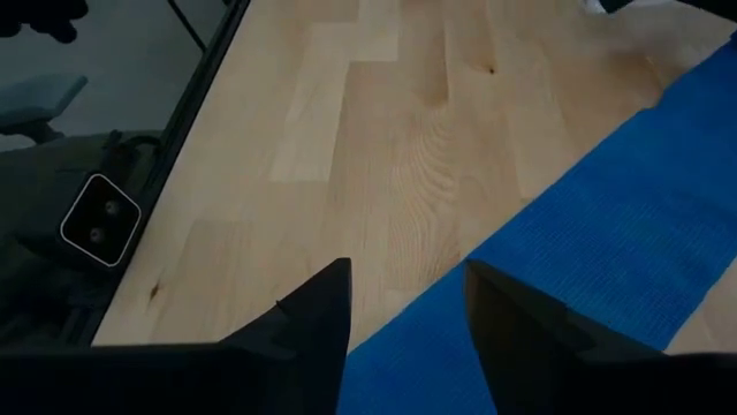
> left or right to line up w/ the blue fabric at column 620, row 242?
The answer is right.
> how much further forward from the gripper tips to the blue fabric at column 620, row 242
About 10.8 cm along the axis.
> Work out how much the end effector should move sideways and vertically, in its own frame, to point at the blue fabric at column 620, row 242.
It's 13.9 cm to the right and 4.2 cm down.
